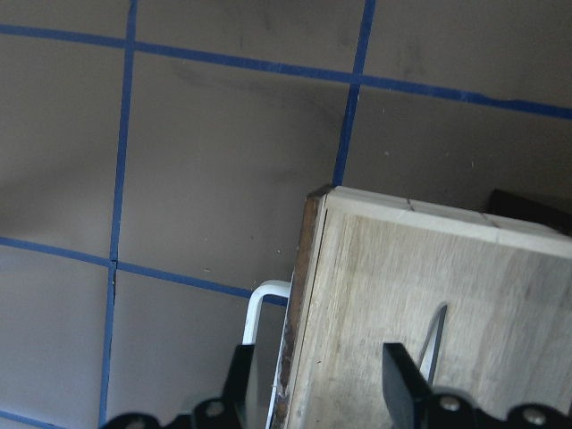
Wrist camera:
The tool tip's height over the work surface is 29 centimetres.
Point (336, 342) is 12 centimetres above the work surface.
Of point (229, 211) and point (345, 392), point (229, 211) is lower.
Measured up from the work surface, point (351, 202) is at 16 centimetres.
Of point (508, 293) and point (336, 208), point (336, 208) is higher.
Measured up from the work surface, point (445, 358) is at 12 centimetres.
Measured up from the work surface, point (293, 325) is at 18 centimetres.
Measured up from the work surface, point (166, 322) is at 0 centimetres.
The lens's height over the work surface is 43 centimetres.
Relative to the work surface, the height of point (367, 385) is 12 centimetres.
